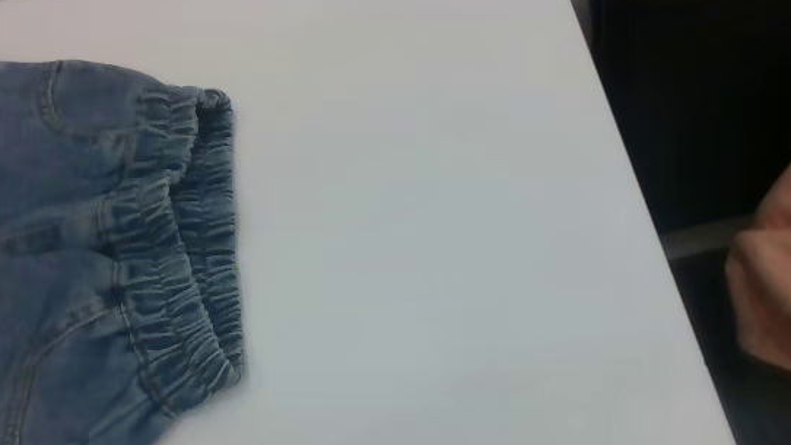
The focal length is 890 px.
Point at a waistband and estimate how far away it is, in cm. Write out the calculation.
Location: (168, 223)
Edges: (111, 252), (233, 246)
Apparent size = √((233 - 111)² + (252 - 246)²) = 122 px
Real size ≈ 7.1 cm
Depth = focal length · real size / apparent size = 890 · 7.1 / 122 = 51.8 cm
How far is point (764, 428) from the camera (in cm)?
75.5
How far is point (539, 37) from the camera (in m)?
0.635
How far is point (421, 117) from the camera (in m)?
0.599
